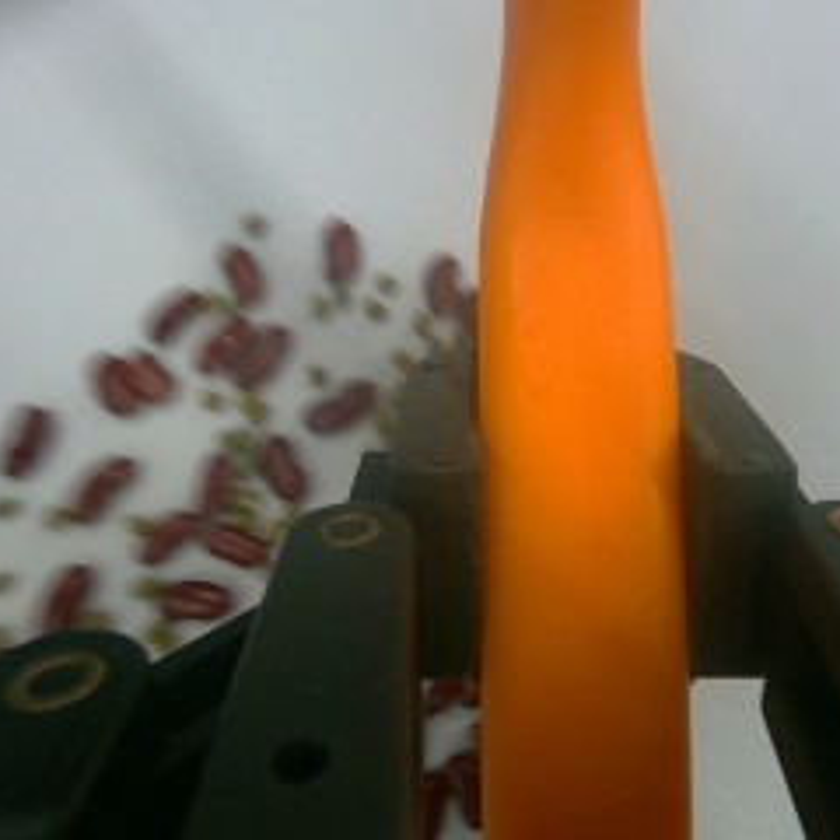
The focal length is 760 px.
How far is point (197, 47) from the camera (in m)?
0.20
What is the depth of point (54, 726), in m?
0.05
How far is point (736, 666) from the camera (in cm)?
8.3
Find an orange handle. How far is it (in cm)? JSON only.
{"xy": [579, 393], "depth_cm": 8.2}
